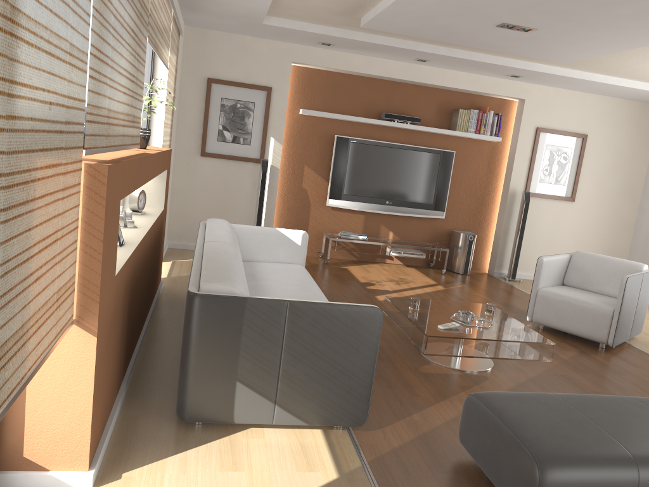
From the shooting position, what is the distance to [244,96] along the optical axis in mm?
6470

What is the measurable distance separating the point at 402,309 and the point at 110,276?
233 cm

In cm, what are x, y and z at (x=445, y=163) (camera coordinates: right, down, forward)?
(156, -103, 725)

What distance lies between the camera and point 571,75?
6329mm

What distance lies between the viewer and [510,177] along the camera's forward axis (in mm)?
7304

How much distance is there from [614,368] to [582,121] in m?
4.13

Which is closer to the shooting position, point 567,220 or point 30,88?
point 30,88

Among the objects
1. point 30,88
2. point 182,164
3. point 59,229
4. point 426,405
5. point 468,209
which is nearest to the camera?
point 30,88

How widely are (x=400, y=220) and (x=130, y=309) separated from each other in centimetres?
493

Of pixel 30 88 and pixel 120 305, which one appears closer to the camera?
pixel 30 88

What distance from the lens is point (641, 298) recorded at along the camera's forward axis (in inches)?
196

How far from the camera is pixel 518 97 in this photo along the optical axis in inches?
280

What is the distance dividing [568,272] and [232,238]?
11.1ft

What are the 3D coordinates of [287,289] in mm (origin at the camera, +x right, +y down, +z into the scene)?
(-255, 316, 3864)

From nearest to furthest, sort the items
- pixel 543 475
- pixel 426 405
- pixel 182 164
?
pixel 543 475
pixel 426 405
pixel 182 164

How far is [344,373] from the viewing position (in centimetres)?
266

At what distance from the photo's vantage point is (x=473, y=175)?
7.45m

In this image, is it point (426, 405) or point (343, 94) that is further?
point (343, 94)

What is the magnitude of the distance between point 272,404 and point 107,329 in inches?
33.0

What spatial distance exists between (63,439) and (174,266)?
12.4 feet

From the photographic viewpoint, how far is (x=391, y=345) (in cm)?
416

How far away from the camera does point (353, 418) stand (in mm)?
2716

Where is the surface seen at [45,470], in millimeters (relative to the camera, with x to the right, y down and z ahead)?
(-1026, 832, 2065)
